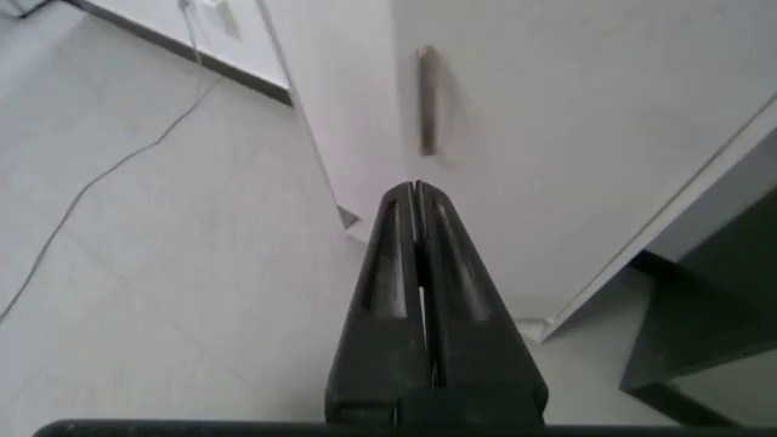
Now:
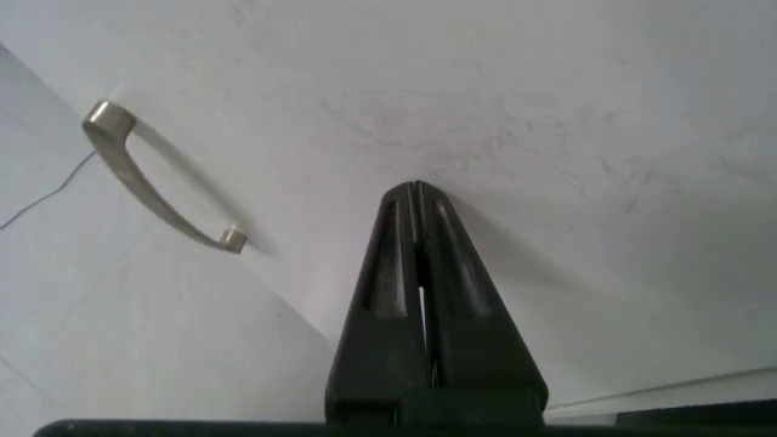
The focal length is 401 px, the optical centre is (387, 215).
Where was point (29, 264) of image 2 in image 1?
[135, 198]
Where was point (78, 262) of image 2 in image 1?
[176, 199]
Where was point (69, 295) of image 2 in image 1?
[169, 224]
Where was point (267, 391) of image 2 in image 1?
[338, 308]
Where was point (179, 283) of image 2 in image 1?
[263, 219]
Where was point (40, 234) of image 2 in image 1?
[144, 175]
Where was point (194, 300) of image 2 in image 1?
[277, 234]
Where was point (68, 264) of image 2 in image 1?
[168, 199]
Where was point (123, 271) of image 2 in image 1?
[215, 207]
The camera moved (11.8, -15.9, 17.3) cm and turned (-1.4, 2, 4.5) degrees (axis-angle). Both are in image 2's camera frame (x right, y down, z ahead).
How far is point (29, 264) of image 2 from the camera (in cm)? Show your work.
In image 1: (135, 198)
Lens distortion: small
With the camera's turn undone = (135, 198) rotated by (1.4, -2, -4.5) degrees = (114, 209)
Disparity in x = 114 - 29 = 85 px
Pixels from centre = 114 - 387 = -273 px
Depth = (focal length * move right - pixels from centre * move ahead) / disparity = (401 * 11.8 - (-273) * 17.3) / 85 = (4731.8 - (-4722.9)) / 85 = 9454.7 / 85 = 111.2 cm
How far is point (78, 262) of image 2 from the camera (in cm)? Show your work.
In image 1: (176, 199)
Lens distortion: small
With the camera's turn undone = (176, 199) rotated by (1.4, -2, -4.5) degrees = (157, 206)
Disparity in x = 157 - 78 = 79 px
Pixels from centre = 157 - 387 = -230 px
Depth = (focal length * move right - pixels from centre * move ahead) / disparity = (401 * 11.8 - (-230) * 17.3) / 79 = (4731.8 - (-3979)) / 79 = 8710.8 / 79 = 110.3 cm
